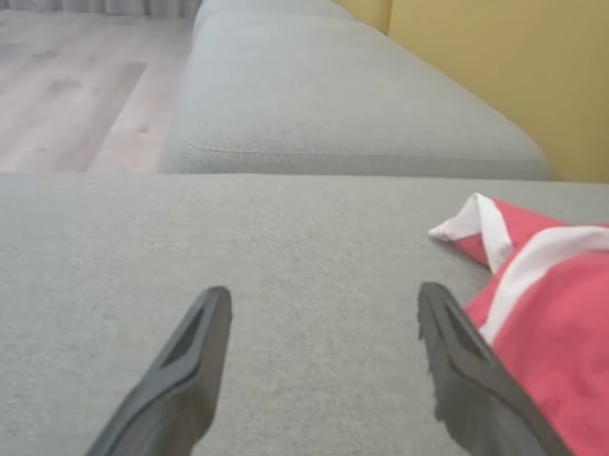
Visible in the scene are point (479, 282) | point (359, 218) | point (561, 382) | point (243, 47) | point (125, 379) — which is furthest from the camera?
point (243, 47)

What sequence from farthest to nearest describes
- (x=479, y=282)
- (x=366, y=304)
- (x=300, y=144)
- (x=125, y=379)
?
(x=300, y=144), (x=479, y=282), (x=366, y=304), (x=125, y=379)

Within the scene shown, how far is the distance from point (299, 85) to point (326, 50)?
30.6 centimetres

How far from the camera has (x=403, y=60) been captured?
1.017 metres

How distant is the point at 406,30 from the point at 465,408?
149.5 cm

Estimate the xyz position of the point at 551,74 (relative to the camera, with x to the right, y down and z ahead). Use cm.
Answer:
(39.9, -24.9, 76.3)

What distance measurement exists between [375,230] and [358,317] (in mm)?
105

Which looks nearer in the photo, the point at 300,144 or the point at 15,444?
the point at 15,444

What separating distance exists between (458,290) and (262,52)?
0.773m

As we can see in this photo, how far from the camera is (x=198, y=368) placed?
83 mm

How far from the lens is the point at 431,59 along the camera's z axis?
1.221m

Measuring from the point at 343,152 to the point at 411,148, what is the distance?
0.095 meters

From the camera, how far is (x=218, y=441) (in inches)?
7.88

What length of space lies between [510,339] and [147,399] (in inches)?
6.68

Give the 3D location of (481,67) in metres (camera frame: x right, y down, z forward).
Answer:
(0.364, -0.331, 0.983)

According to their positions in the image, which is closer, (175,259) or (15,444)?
(15,444)

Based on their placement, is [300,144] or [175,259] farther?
[300,144]

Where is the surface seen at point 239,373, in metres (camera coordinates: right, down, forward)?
(-0.032, 0.072, 0.232)

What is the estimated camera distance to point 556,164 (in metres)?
0.742

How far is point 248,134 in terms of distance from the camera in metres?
0.622

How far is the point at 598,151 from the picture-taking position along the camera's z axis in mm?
670

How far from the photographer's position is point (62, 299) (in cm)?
27.2

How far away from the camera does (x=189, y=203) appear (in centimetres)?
38.9
